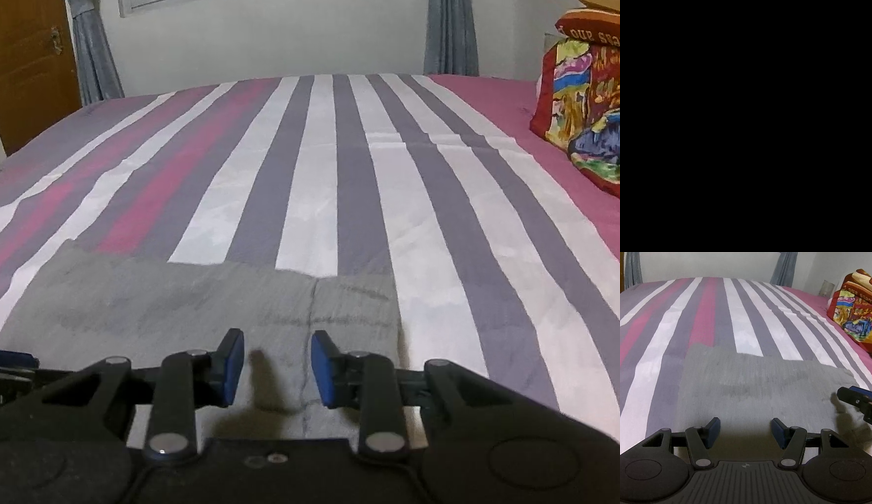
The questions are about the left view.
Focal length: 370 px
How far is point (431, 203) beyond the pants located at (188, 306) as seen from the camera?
20.0 centimetres
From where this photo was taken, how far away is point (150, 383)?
8.4 centimetres
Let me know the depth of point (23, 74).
160.6 centimetres
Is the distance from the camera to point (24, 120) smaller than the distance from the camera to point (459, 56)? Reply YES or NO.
NO
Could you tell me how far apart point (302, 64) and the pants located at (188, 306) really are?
181.6 centimetres
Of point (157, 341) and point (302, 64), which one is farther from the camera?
point (302, 64)
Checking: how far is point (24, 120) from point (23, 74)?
32.5 centimetres
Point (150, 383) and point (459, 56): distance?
192.5 centimetres
